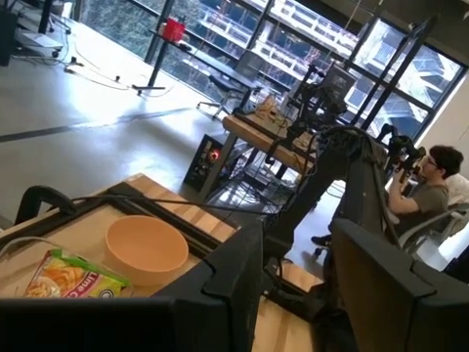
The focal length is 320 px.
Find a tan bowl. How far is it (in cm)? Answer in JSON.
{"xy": [147, 244], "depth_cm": 61.7}
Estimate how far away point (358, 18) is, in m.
4.147
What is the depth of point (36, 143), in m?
2.208
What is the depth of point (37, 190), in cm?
59.8
